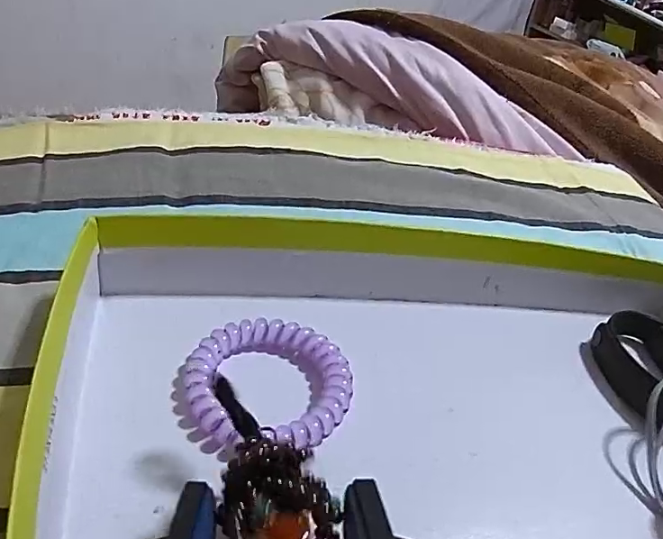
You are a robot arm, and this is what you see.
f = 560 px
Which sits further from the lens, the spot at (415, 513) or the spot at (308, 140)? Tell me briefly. I think the spot at (308, 140).
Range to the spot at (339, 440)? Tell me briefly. Approximately 0.161 m.
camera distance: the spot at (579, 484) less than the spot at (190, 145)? yes
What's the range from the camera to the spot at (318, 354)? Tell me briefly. That's 0.178 m.
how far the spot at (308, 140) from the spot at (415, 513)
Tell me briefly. It's about 0.238 m.
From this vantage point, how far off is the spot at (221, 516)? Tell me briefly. Looks like 0.119 m.
